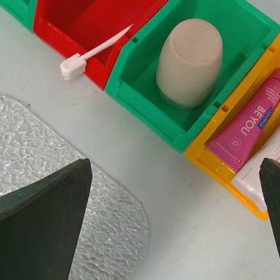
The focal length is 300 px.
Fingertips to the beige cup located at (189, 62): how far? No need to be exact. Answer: 159 millimeters
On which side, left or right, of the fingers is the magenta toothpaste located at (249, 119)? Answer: right
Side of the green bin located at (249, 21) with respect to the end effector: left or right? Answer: right
